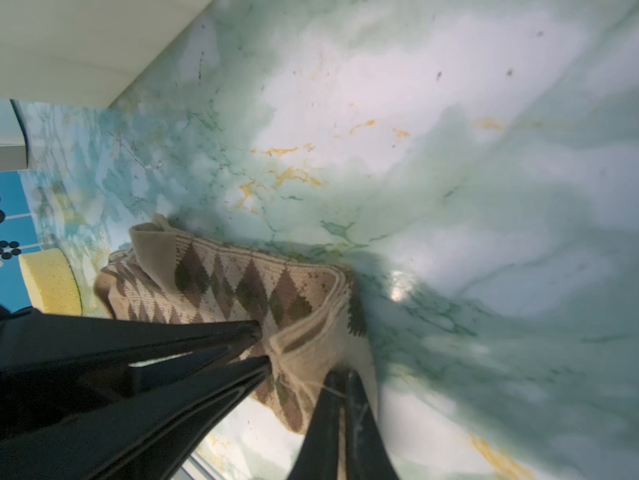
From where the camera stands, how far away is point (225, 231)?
0.156 metres

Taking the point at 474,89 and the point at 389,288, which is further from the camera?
the point at 389,288

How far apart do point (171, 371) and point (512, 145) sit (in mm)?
157

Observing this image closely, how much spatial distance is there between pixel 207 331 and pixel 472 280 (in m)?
0.103

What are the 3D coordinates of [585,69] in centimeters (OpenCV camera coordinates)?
(6.1, -3.7, 5.6)

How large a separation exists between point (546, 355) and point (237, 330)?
0.112 meters

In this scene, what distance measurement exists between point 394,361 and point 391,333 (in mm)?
11

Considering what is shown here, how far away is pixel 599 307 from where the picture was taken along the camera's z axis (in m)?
0.063

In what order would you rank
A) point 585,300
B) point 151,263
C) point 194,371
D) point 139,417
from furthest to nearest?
point 151,263
point 194,371
point 139,417
point 585,300

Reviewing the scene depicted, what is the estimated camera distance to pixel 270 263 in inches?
4.92

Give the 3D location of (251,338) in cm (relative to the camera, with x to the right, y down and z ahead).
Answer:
(-3.1, 4.3, 13.0)

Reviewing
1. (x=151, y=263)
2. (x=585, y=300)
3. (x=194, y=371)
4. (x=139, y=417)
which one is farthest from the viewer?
(x=151, y=263)

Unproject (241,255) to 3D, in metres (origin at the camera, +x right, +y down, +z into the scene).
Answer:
(-0.038, 0.007, 0.137)

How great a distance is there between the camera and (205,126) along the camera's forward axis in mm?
146

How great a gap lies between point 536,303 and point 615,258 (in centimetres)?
2.0

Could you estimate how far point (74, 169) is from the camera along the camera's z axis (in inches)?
11.74

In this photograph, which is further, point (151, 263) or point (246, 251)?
point (151, 263)

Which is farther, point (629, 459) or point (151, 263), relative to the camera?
point (151, 263)

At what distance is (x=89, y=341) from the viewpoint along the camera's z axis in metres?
0.100

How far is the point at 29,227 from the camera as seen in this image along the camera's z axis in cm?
55.6

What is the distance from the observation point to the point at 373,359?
0.358 ft

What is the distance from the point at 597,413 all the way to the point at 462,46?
101 millimetres

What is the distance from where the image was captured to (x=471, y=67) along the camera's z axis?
0.226 feet
